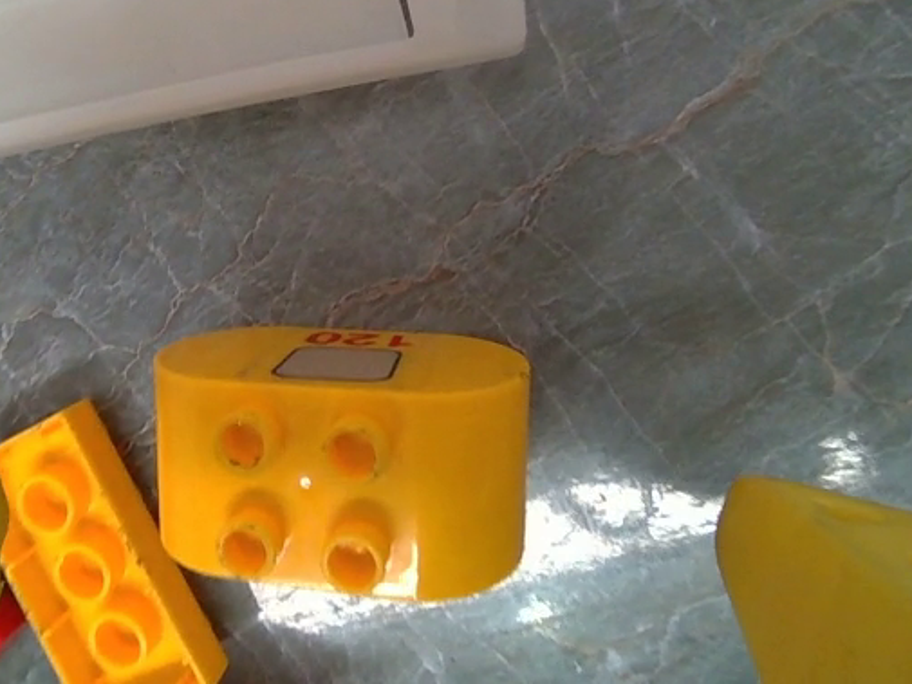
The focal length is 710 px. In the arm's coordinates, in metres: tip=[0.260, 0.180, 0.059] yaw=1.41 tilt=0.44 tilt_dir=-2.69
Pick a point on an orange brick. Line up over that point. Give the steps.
Orange brick: at (342, 462)
Going straight down, the gripper lands at: (378, 488)
Offset right in the picture ≈ -0.005 m
Offset up in the picture ≈ 0.003 m
Picture right, in the arm's axes = (cos(yaw), sin(yaw)) = (cos(1.41), sin(1.41)) = (0.160, 0.987)
Picture up, in the arm's axes = (-sin(yaw), cos(yaw)) = (-0.987, 0.160)
Move = offset right × picture right + offset up × picture up = -0.005 × (0.160, 0.987) + 0.003 × (-0.987, 0.160) = (-0.004, -0.004) m
New position = tip + move = (0.260, 0.180) + (-0.004, -0.004) = (0.256, 0.176) m
Distance to move = √((-0.004)² + (-0.004)²) = 0.006 m
Lined up already (within 0.02 m)? 0.006 < 0.02, so yes
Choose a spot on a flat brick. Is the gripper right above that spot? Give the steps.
Flat brick: at (94, 558)
Going straight down, the gripper lands at: (378, 488)
Offset right in the picture ≈ -0.065 m
Offset up in the picture ≈ -0.033 m
Picture right, in the arm's axes = (cos(yaw), sin(yaw)) = (cos(1.41), sin(1.41)) = (0.160, 0.987)
Picture up, in the arm's axes = (-sin(yaw), cos(yaw)) = (-0.987, 0.160)
Move = offset right × picture right + offset up × picture up = -0.065 × (0.160, 0.987) + (-0.033) × (-0.987, 0.160) = (0.022, -0.069) m
New position = tip + move = (0.260, 0.180) + (0.022, -0.069) = (0.282, 0.111) m
Distance to move = √(0.022² + (-0.069)²) = 0.072 m
Lined up (within 0.02 m)? 0.072 ≥ 0.02, so no
